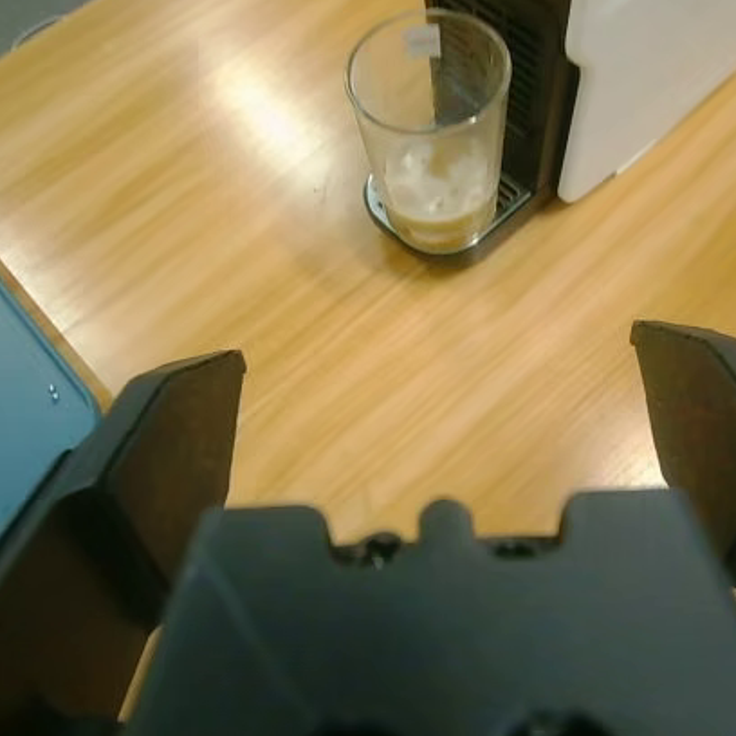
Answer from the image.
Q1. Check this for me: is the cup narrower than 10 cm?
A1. Yes.

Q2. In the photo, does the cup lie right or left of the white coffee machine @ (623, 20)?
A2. left

